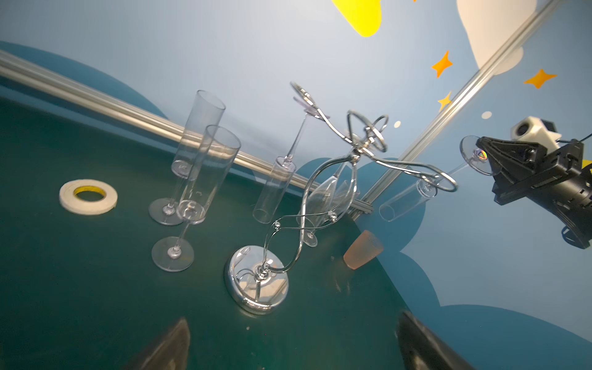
Fingertips: closer than 40 inches to the tape roll? (Y/N) Y
